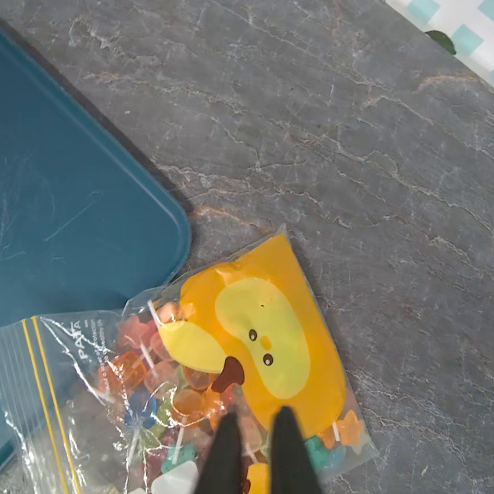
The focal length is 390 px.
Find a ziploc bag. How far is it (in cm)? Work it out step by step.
Location: (120, 387)
Opposite edges: (27, 469), (339, 359)
Size in the image = sqrt((339 - 27)**2 + (469 - 359)**2) = 331 px
Real size ~ 21.9 cm
Depth = focal length * real size / size in the image = 390 * 21.9 / 331 = 25.8 cm
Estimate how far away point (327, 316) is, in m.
0.314
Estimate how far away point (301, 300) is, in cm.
29.5
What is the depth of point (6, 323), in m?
0.260
